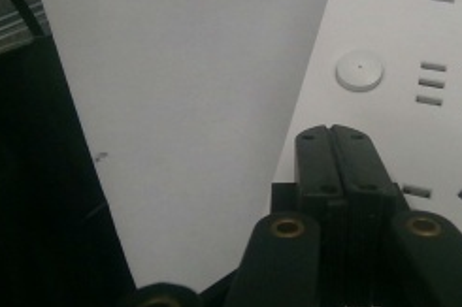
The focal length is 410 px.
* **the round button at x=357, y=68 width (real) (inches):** 0.5
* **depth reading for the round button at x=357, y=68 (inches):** 5.0
